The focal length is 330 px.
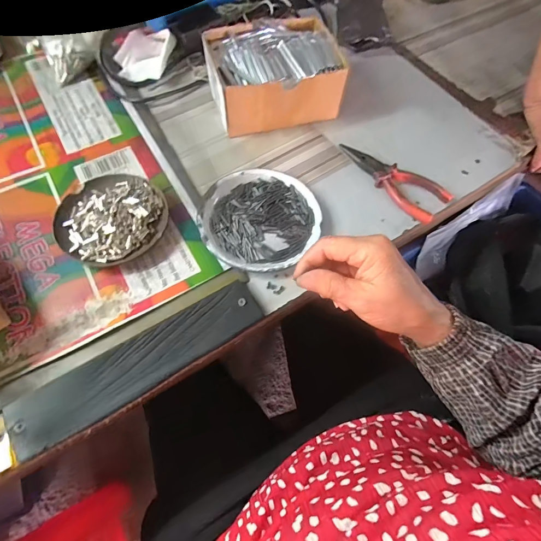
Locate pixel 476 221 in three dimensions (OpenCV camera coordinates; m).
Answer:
(0.324, -0.078, 0.520)

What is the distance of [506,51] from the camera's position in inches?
23.45

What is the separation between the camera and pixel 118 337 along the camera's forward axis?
31.2cm

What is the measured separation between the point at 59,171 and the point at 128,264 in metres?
0.159

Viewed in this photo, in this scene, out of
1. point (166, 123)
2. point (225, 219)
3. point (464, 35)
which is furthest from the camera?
point (464, 35)

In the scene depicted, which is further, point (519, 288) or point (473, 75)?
point (473, 75)

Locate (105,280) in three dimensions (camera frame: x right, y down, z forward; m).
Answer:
(-0.169, 0.010, 0.337)

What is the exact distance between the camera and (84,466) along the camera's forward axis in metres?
0.848

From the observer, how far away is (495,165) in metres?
0.446

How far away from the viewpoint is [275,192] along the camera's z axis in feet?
1.280

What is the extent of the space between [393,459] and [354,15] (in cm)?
61.1

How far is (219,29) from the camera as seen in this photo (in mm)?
434

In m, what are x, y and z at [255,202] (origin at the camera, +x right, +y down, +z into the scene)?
(-0.017, -0.079, 0.384)

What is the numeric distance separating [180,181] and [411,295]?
11.47 inches

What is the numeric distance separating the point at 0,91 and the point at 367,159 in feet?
1.656

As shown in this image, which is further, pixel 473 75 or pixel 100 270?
pixel 473 75

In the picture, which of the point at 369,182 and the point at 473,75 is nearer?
the point at 369,182

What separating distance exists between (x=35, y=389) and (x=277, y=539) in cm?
23.9

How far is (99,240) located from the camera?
33.7cm

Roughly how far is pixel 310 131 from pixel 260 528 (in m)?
0.456

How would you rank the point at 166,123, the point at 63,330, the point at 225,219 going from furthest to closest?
the point at 166,123 → the point at 225,219 → the point at 63,330

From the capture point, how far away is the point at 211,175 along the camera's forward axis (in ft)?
1.346

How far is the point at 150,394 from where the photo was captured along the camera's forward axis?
0.964 feet
